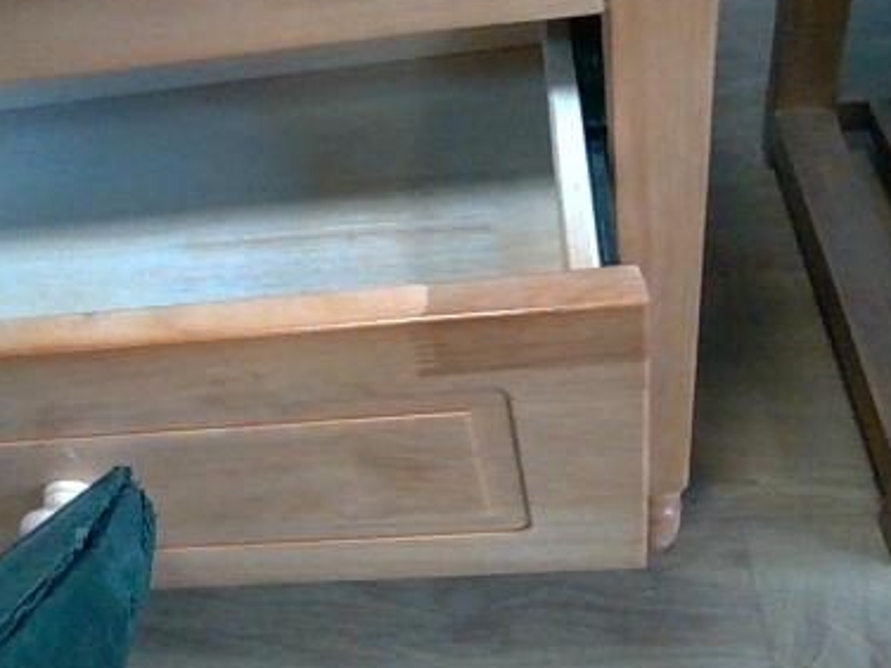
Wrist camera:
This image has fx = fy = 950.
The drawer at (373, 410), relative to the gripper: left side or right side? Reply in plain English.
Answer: With the gripper as reference, the drawer at (373, 410) sits to the left.
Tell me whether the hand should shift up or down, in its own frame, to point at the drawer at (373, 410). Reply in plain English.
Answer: For pointing at the drawer at (373, 410), the required vertical shift in the tool frame is down.
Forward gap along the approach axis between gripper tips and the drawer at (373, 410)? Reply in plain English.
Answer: Measured along the approach axis, the fingertips are short of the drawer at (373, 410) by 14.1 centimeters.
